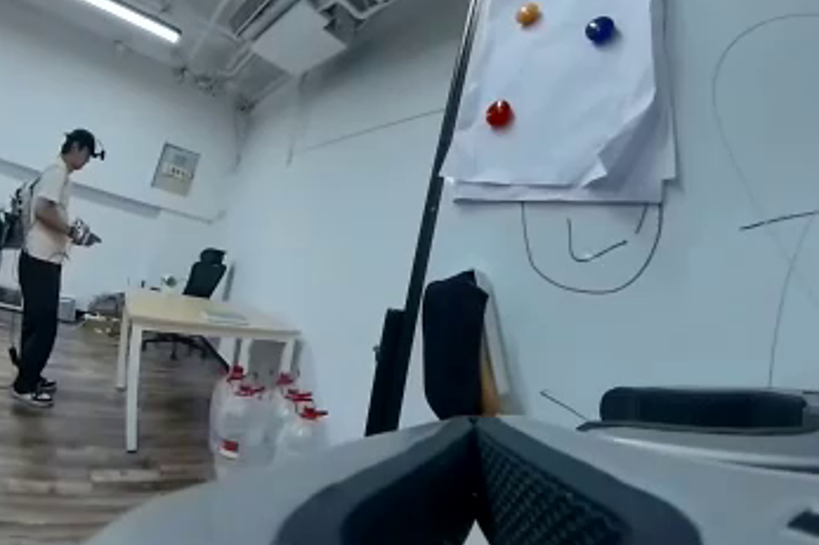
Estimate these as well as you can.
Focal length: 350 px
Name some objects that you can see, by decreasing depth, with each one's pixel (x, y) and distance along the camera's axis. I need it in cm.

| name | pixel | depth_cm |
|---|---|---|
| black office chair | [208, 270] | 298.3 |
| wooden desk | [145, 310] | 153.8 |
| clear plastic bottle | [308, 432] | 145.0 |

